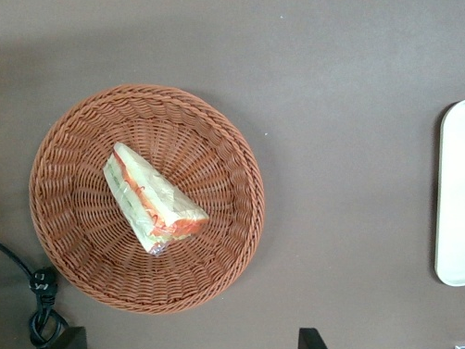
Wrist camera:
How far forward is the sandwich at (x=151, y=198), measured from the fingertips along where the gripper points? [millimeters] Around 237mm.
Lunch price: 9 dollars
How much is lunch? Lunch costs 9 dollars.
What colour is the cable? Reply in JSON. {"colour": "black"}
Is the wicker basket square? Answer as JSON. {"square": false, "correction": "the wicker basket is round"}
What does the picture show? A wrapped sandwich lies in a round wicker basket on a grey surface, with a black cable to the left and part of a white object at the right edge.
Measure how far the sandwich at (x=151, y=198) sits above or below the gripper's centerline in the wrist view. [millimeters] Up by 36mm.
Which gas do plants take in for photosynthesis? Plants take in carbon dioxide for photosynthesis.
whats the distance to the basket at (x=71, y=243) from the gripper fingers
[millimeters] Around 370mm.
